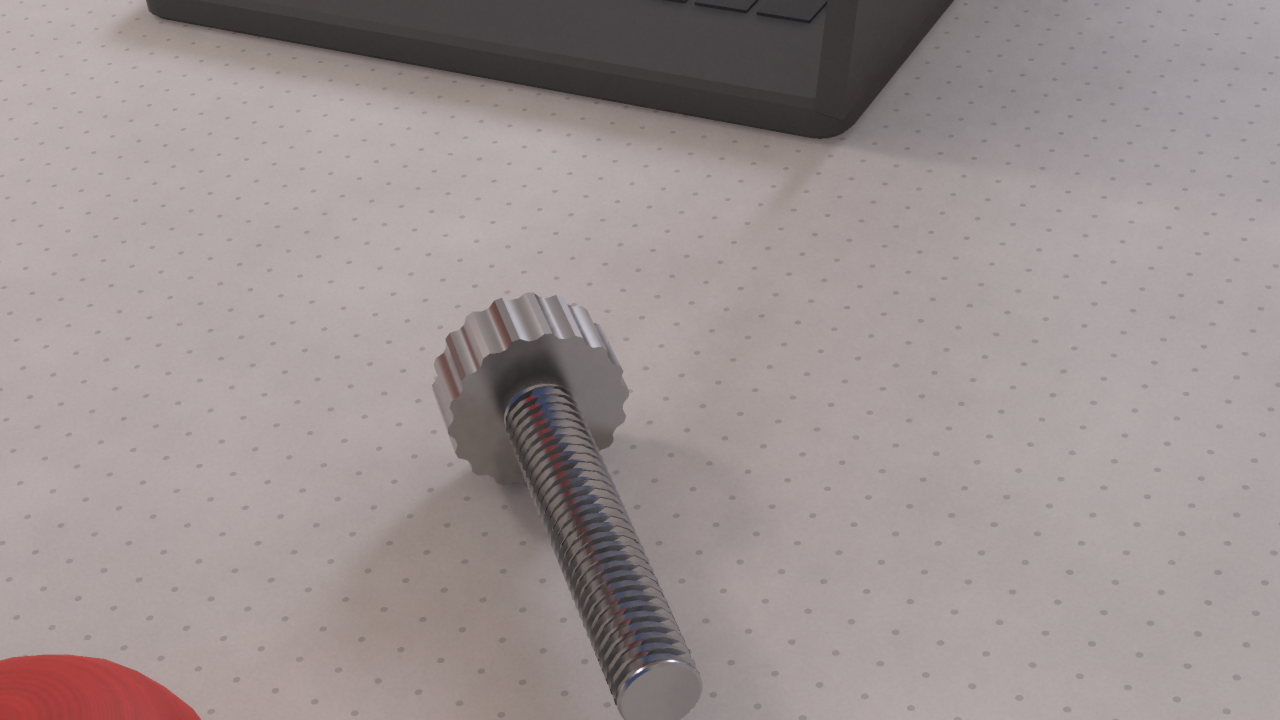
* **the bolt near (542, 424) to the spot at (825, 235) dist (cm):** 12.1
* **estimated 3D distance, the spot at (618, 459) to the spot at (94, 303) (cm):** 14.9
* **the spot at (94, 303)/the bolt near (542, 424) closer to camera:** bolt near (542, 424)
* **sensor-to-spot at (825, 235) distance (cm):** 50.6
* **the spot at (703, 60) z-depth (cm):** 55.6
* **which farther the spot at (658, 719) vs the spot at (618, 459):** spot at (618, 459)
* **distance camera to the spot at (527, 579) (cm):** 41.6
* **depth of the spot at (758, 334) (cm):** 47.6
